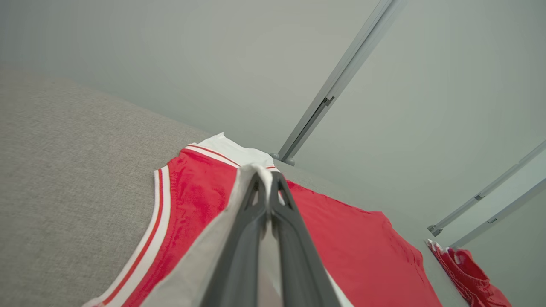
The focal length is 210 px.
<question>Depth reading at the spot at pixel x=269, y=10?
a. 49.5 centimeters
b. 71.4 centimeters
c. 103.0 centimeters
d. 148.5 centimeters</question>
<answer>a. 49.5 centimeters</answer>
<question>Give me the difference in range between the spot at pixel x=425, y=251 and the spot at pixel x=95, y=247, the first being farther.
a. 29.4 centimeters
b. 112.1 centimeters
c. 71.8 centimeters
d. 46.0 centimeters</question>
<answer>a. 29.4 centimeters</answer>
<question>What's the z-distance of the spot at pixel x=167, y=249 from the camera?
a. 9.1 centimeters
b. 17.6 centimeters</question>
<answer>b. 17.6 centimeters</answer>
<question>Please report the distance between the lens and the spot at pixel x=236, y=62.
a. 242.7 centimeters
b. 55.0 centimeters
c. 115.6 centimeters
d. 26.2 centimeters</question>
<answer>b. 55.0 centimeters</answer>
